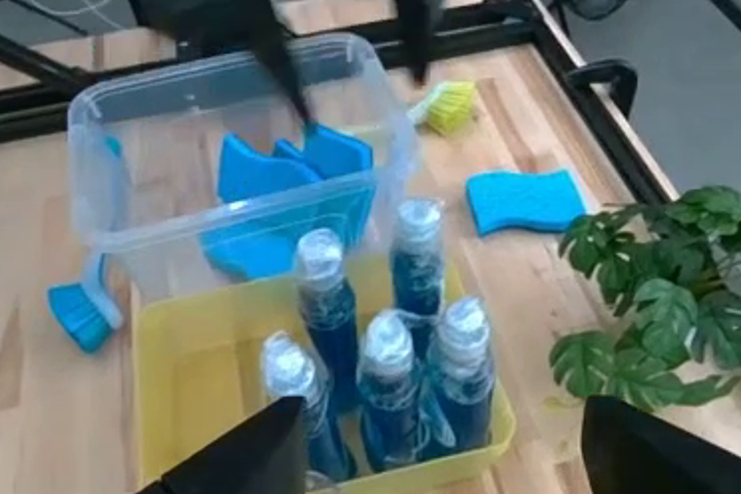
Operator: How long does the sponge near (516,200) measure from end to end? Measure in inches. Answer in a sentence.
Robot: The longest visible dimension of the sponge near (516,200) is 4.1 inches.
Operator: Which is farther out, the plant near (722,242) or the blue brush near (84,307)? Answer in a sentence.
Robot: From the camera's viewpoint, the farther of the plant near (722,242) and the blue brush near (84,307) is the blue brush.
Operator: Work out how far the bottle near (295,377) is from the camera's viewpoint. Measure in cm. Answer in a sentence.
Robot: The z-distance from the camera to the bottle near (295,377) is 35.6 centimetres.
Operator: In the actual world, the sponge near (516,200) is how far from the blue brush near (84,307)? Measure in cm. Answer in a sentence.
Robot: The sponge near (516,200) and the blue brush near (84,307) are 40.4 centimetres apart.
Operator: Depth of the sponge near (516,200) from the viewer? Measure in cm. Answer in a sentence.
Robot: The sponge near (516,200) sits 62.2 centimetres from the camera.
